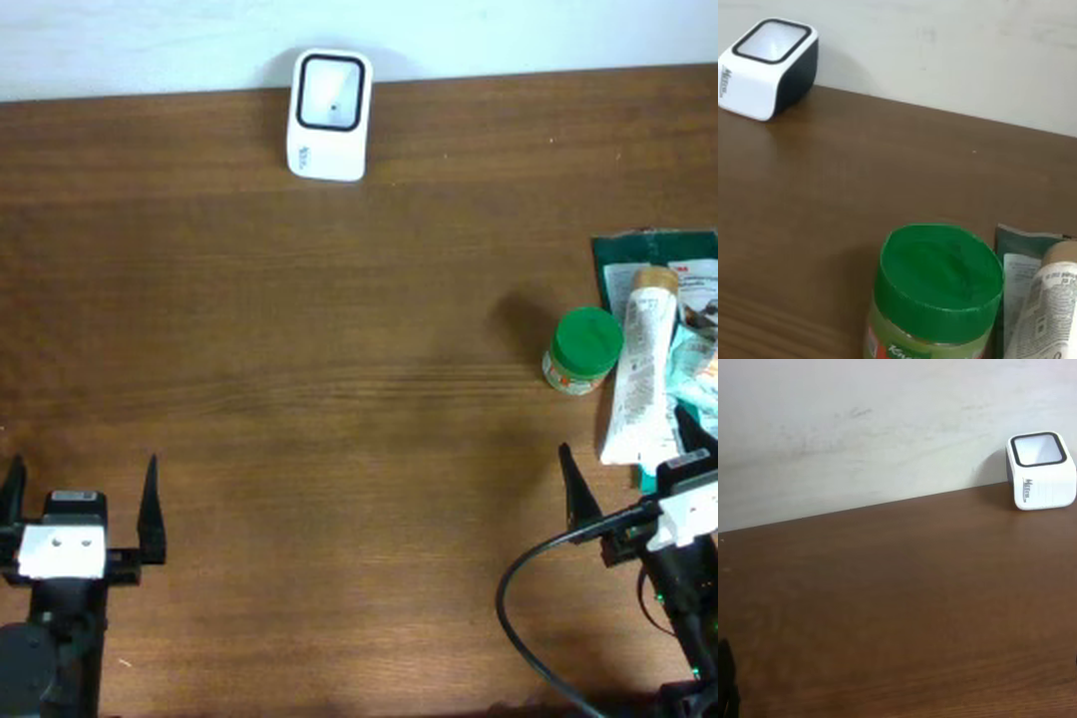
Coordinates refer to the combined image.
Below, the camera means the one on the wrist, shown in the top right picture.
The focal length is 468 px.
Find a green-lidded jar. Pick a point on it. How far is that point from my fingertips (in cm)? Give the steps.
Where the fingertips would meet: pixel (863, 314), depth ≈ 9.5 cm
Green-lidded jar: pixel (939, 315), depth ≈ 21.7 cm
Ahead = object depth - fingertip depth = 21.7 - 9.5 = 12.2 cm
Right of the fingertips ≈ 3.5 cm
Down from the fingertips ≈ 4.5 cm
Straight-line distance = √(ahead² + right² + down²) = √(12.2² + 3.5² + 4.5²) = 13.5 cm
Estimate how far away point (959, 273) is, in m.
0.236
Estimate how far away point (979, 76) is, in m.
0.607
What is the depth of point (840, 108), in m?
0.604
